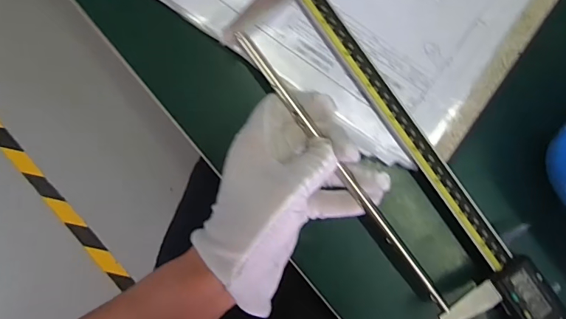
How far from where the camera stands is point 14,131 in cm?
103.7

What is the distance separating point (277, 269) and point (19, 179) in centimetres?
100.3

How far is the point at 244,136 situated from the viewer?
260 mm

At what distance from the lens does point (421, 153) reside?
27.9 cm

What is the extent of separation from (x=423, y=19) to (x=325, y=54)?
2.78 inches

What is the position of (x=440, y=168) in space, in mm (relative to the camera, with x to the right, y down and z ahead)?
(103, 6, 278)

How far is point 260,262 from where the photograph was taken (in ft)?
0.760

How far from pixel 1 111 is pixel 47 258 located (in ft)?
1.228

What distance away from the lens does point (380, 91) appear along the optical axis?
281mm

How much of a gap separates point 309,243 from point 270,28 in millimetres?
150

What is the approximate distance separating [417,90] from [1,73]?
1.099 meters

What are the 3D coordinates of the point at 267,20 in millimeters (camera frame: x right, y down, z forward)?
(-10, -94, 290)

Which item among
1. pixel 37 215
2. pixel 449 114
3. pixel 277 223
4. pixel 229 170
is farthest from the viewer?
pixel 37 215

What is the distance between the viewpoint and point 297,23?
0.292 metres

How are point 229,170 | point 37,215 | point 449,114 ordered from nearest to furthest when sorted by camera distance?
point 229,170 → point 449,114 → point 37,215

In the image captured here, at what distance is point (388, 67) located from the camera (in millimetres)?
290

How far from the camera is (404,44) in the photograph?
29.1 centimetres

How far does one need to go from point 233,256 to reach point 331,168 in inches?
3.19

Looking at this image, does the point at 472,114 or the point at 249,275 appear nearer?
the point at 249,275

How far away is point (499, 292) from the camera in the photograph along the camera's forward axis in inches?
10.69

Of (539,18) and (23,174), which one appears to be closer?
(539,18)

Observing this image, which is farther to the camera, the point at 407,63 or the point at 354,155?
the point at 407,63

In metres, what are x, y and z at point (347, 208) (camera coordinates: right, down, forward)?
(0.042, 0.032, 0.277)
